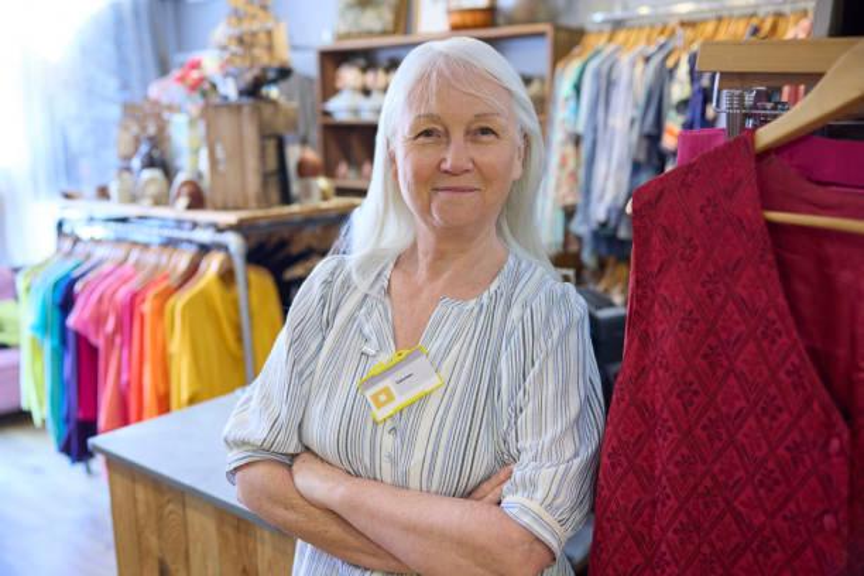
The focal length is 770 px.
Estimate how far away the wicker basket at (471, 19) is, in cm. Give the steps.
Edges: (448, 20), (495, 16)
Physical size ≈ 24.9 cm
Apparent size = √((495 - 448)² + (20 - 16)²) = 47 px
Distance from the camera = focal length × physical size / apparent size = 770 × 24.9 / 47 = 407.9 cm
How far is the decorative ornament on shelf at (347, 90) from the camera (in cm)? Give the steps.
Edges: (360, 61), (338, 119)
Physical size ≈ 38.0 cm
Apparent size = √((360 - 338)² + (119 - 61)²) = 62 px
Distance from the camera = focal length × physical size / apparent size = 770 × 38.0 / 62 = 471.9 cm
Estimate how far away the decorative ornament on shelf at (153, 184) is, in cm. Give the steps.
Edges: (152, 168), (152, 206)
Physical size ≈ 17.3 cm
Apparent size = 206 - 168 = 38 px
Distance from the camera = focal length × physical size / apparent size = 770 × 17.3 / 38 = 350.6 cm
